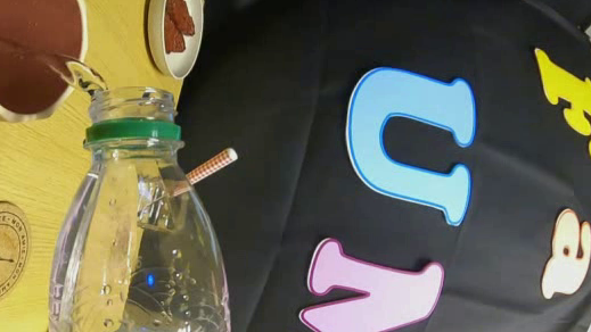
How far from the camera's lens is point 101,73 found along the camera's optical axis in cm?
35.3

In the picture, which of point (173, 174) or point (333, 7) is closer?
point (173, 174)

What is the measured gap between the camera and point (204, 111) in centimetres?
68.2

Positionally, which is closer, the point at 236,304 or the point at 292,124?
the point at 236,304

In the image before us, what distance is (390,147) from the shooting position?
70.8 centimetres

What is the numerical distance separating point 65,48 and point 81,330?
150 millimetres

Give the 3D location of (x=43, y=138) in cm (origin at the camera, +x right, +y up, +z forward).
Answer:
(-20.5, 3.4, 26.0)

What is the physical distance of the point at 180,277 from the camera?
0.092m

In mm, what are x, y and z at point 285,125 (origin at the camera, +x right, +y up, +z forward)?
(-16, 85, 692)

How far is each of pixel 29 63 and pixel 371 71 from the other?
2.233 feet

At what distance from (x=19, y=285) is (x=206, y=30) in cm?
67.3

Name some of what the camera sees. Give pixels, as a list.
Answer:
- clear plastic bottle (137,296)

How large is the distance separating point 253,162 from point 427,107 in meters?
0.390

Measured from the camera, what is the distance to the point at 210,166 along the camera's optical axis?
35.2 cm

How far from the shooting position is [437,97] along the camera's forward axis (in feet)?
2.451

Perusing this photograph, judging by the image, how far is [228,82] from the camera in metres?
0.701

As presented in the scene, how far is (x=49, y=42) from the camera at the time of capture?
0.146 meters

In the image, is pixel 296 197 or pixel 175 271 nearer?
pixel 175 271
